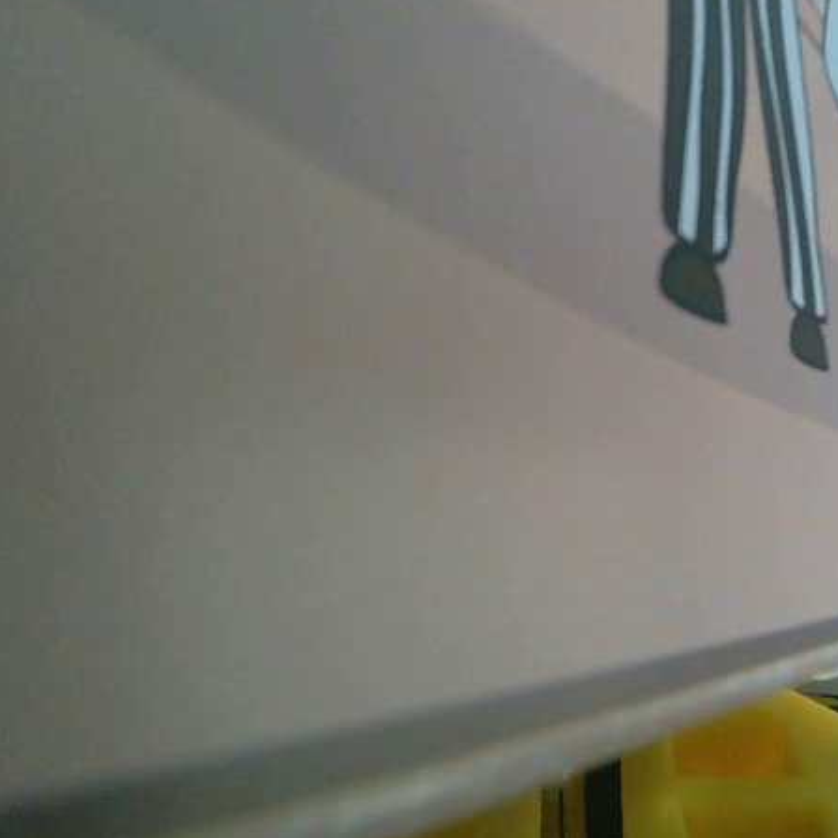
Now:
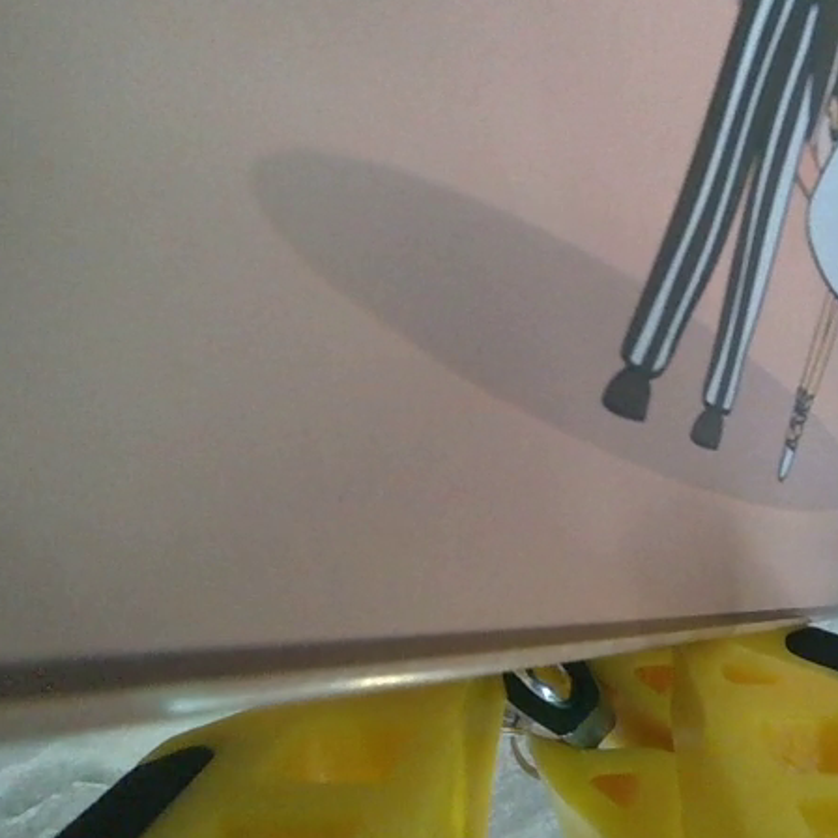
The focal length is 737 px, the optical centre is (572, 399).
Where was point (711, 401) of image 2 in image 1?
moved
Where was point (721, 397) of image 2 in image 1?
moved
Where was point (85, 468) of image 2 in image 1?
out of view
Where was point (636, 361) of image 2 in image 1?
moved
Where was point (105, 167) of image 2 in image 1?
out of view
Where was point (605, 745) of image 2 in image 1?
out of view
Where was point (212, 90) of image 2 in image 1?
out of view
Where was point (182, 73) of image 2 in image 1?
out of view
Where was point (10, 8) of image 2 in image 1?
out of view
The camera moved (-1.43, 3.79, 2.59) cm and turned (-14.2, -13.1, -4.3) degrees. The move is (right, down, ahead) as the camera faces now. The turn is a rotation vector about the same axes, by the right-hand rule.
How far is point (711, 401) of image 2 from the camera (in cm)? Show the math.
Match in image 1: it moved, so can't triangulate
Depth by eye ≈ 8.1 cm
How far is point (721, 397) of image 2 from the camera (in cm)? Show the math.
Match in image 1: it moved, so can't triangulate
Depth by eye ≈ 8.2 cm
